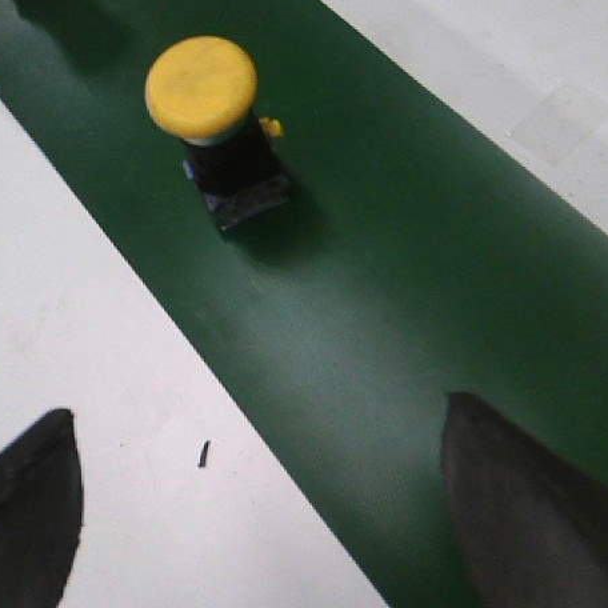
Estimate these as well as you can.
Query: Is the gap between the fingertips and the round yellow cap smaller than 2.6 inches?
A. Yes B. No
Result: B
